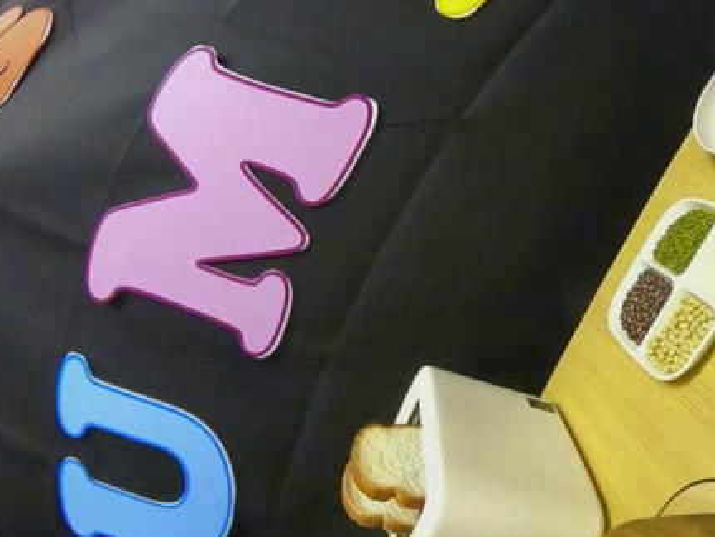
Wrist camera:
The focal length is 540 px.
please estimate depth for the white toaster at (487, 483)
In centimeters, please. approximately 35.1 centimeters
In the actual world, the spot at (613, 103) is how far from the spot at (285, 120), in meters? approximately 0.421 meters
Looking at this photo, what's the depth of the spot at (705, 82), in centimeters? approximately 60.7 centimeters
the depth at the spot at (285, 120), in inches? approximately 25.9 inches
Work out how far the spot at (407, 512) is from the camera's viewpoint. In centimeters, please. approximately 38.7 centimeters
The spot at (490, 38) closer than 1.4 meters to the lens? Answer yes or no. yes
